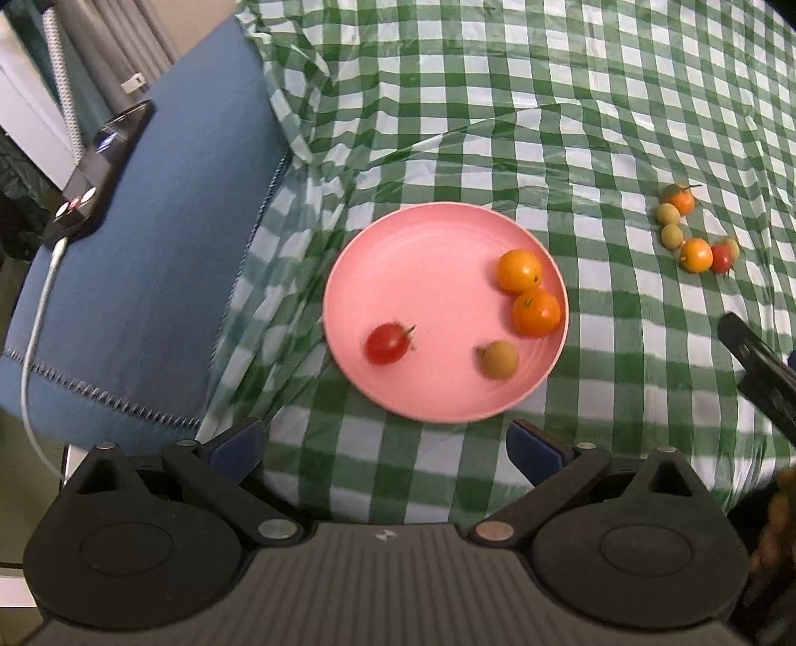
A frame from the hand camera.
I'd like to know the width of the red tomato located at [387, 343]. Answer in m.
0.033m

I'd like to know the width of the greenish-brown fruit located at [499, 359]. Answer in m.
0.029m

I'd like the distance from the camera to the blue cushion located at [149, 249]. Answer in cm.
21.9cm

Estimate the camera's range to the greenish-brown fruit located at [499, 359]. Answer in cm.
26.5cm

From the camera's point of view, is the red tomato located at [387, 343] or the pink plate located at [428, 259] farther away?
the pink plate

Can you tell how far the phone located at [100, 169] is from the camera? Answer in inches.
8.3in

